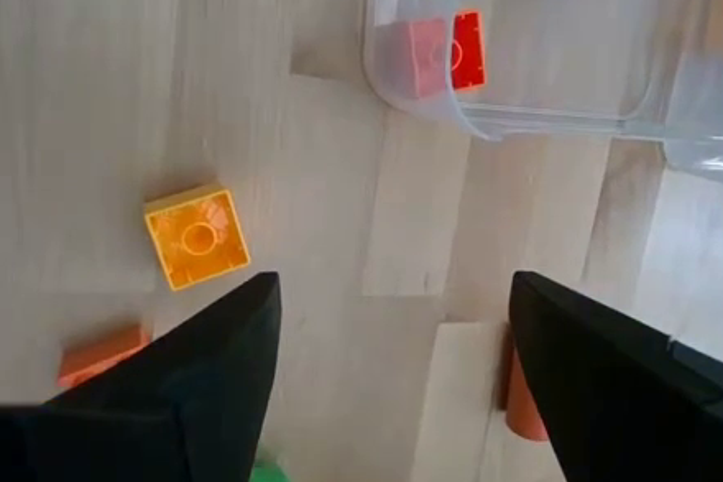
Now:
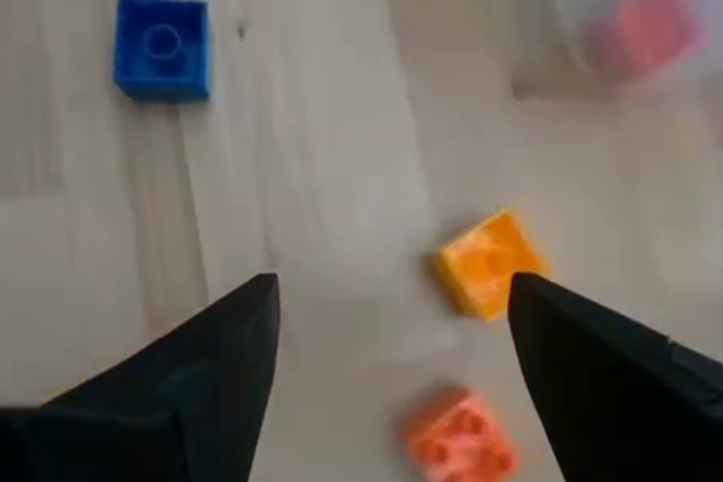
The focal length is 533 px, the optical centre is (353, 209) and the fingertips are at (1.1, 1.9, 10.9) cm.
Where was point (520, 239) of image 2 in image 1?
[231, 220]
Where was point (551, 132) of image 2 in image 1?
[315, 117]
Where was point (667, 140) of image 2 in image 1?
[422, 159]
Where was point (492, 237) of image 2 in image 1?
[203, 211]
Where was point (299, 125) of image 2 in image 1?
[31, 28]
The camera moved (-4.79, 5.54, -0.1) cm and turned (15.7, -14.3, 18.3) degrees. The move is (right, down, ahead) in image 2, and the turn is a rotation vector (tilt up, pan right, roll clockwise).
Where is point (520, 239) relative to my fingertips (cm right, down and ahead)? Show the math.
Match in image 1: (231, 220)
Lens distortion: small
Without the rotation = (231, 220) rotated by (-15.7, 14.3, -18.3) degrees = (396, 385)
Disparity in y = 385 - 239 = 146 px
Pixels from centre = 385 - 209 = 176 px
Depth = (focal length * move down - pixels from centre * move ahead) / disparity = (533 * 5.54 - 176 * (-0.1)) / 146 = (2952.82 - (-17.6)) / 146 = 2970.42 / 146 = 20.3 cm
Right of the camera = (x - centre x) * depth / focal length = (520 - 353) * 20.3 / 533 = 6.4 cm
Down from the camera = (y - centre y) * depth / focal length = (239 - 209) * 20.3 / 533 = 1.1 cm
From the fingertips = (right, down, depth) - fingertips = (6.4, 1.1, 20.3) - (1.1, 1.9, 10.9) = (5.3, -0.8, 9.4) cm
Between the fingers? no
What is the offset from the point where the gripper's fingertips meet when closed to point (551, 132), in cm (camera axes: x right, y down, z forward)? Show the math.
Match in image 1: (315, 117)
Lens distortion: small
Without the rotation = (315, 117) rotated by (-15.7, 14.3, -18.3) degrees = (444, 257)
Disparity in y = 257 - 132 = 125 px
Pixels from centre = 257 - 209 = 48 px
Depth = (focal length * move down - pixels from centre * move ahead) / disparity = (533 * 5.54 - 48 * (-0.1)) / 125 = (2952.82 - (-4.8)) / 125 = 2957.62 / 125 = 23.7 cm
Right of the camera = (x - centre x) * depth / focal length = (551 - 353) * 23.7 / 533 = 8.8 cm
Down from the camera = (y - centre y) * depth / focal length = (132 - 209) * 23.7 / 533 = -3.4 cm
From the fingertips = (right, down, depth) - fingertips = (8.8, -3.4, 23.7) - (1.1, 1.9, 10.9) = (7.7, -5.3, 12.8) cm
Between the fingers? no
